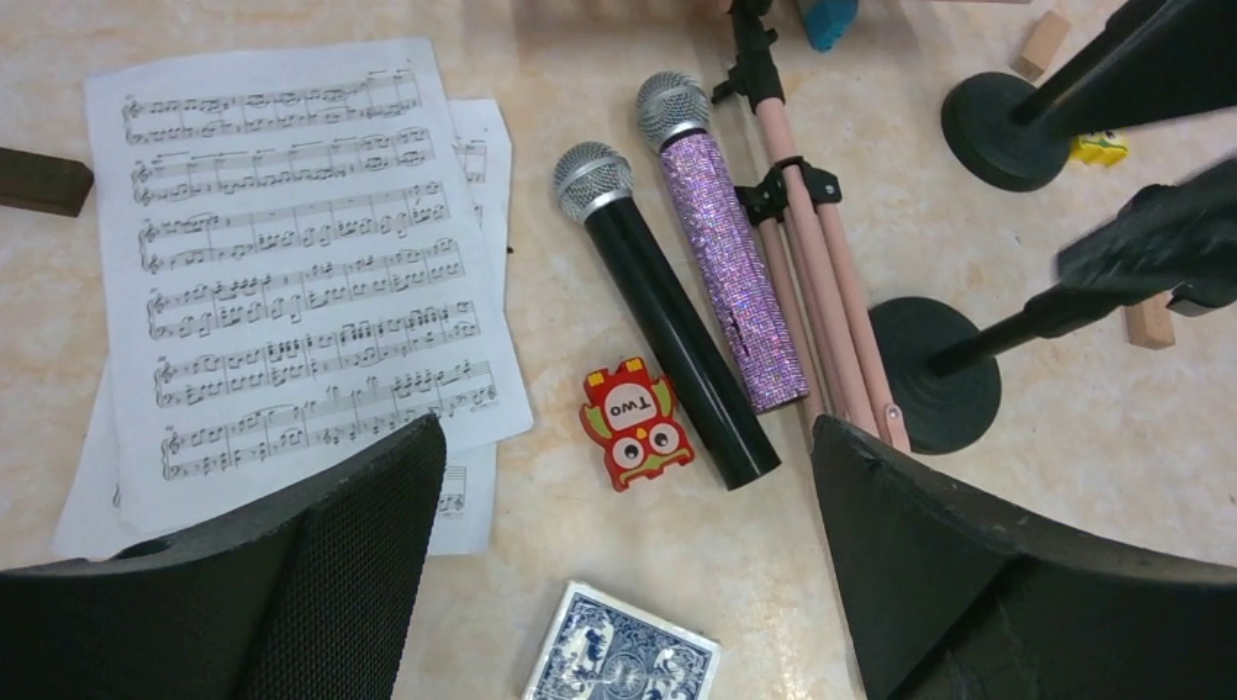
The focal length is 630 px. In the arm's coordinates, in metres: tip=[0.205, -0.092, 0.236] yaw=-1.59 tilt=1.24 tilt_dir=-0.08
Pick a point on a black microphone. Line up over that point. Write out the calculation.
Black microphone: at (673, 343)
Going straight down, the gripper lands at: (554, 526)
Error right in the picture: about 0.062 m
Error up in the picture: about 0.101 m
Picture right, in the arm's axes = (cos(yaw), sin(yaw)) = (cos(-1.59), sin(-1.59)) = (-0.019, -1.000)
Picture up, in the arm's axes = (-sin(yaw), cos(yaw)) = (1.000, -0.019)
Move = error right * picture right + error up * picture up = 0.062 * (-0.019, -1.000) + 0.101 * (1.000, -0.019) = (0.100, -0.064) m
Goal = tip + move = (0.205, -0.092) + (0.100, -0.064) = (0.305, -0.156) m
Distance to move = sqrt(0.100^2 + (-0.064)^2) = 0.119 m
Lined up to begin with (within 0.02 m)? 0.119 >= 0.02, so no
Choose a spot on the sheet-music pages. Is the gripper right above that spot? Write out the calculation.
Sheet-music pages: at (292, 263)
Going straight down, the gripper lands at: (554, 526)
Error right in the picture: about -0.164 m
Error up in the picture: about 0.147 m
Picture right, in the arm's axes = (cos(yaw), sin(yaw)) = (cos(-1.59), sin(-1.59)) = (-0.019, -1.000)
Picture up, in the arm's axes = (-sin(yaw), cos(yaw)) = (1.000, -0.019)
Move = error right * picture right + error up * picture up = -0.164 * (-0.019, -1.000) + 0.147 * (1.000, -0.019) = (0.150, 0.161) m
Goal = tip + move = (0.205, -0.092) + (0.150, 0.161) = (0.355, 0.069) m
Distance to move = sqrt(0.150^2 + 0.161^2) = 0.220 m
Lined up (within 0.02 m)? 0.220 >= 0.02, so no
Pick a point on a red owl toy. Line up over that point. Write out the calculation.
Red owl toy: at (630, 423)
Going straight down, the gripper lands at: (554, 526)
Error right in the picture: about 0.040 m
Error up in the picture: about 0.056 m
Picture right, in the arm's axes = (cos(yaw), sin(yaw)) = (cos(-1.59), sin(-1.59)) = (-0.019, -1.000)
Picture up, in the arm's axes = (-sin(yaw), cos(yaw)) = (1.000, -0.019)
Move = error right * picture right + error up * picture up = 0.040 * (-0.019, -1.000) + 0.056 * (1.000, -0.019) = (0.055, -0.041) m
Goal = tip + move = (0.205, -0.092) + (0.055, -0.041) = (0.260, -0.133) m
Distance to move = sqrt(0.055^2 + (-0.041)^2) = 0.069 m
Lined up to begin with (within 0.02 m)? 0.069 >= 0.02, so no
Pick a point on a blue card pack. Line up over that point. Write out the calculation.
Blue card pack: at (619, 658)
Going straight down, the gripper lands at: (554, 526)
Error right in the picture: about 0.035 m
Error up in the picture: about -0.067 m
Picture right, in the arm's axes = (cos(yaw), sin(yaw)) = (cos(-1.59), sin(-1.59)) = (-0.019, -1.000)
Picture up, in the arm's axes = (-sin(yaw), cos(yaw)) = (1.000, -0.019)
Move = error right * picture right + error up * picture up = 0.035 * (-0.019, -1.000) + (-0.067) * (1.000, -0.019) = (-0.068, -0.034) m
Goal = tip + move = (0.205, -0.092) + (-0.068, -0.034) = (0.137, -0.126) m
Distance to move = sqrt((-0.068)^2 + (-0.034)^2) = 0.076 m
Lined up to begin with (within 0.02 m)? 0.076 >= 0.02, so no
